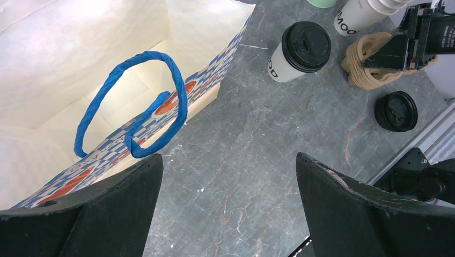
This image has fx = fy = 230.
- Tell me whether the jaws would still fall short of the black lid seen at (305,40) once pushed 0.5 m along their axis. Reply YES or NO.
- NO
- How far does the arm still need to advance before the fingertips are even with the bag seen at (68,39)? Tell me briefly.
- About 0.155 m, forward only.
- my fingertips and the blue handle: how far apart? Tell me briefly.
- It measures 0.054 m.
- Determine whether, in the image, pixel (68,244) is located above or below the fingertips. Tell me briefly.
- Pixel (68,244) appears below the fingertips in the image.
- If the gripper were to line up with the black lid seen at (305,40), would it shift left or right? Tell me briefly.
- Pretty sure it's right.
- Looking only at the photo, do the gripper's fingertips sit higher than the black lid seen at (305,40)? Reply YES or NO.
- NO.
